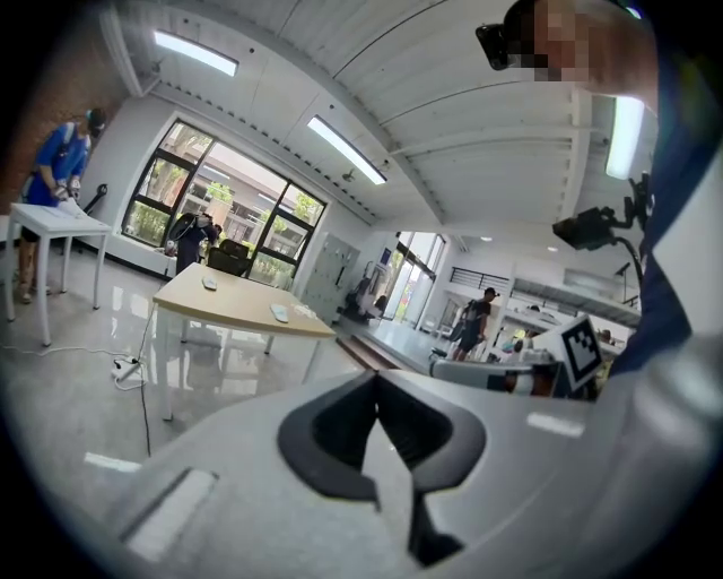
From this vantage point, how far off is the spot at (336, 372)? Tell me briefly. Its depth is about 1.88 metres.
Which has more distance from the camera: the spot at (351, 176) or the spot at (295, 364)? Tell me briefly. the spot at (351, 176)
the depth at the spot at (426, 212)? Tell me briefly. Its depth is about 2.89 metres.
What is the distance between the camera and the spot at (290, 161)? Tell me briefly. That's 2.42 metres.
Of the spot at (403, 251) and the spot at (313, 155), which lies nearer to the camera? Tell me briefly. The closer one is the spot at (313, 155).
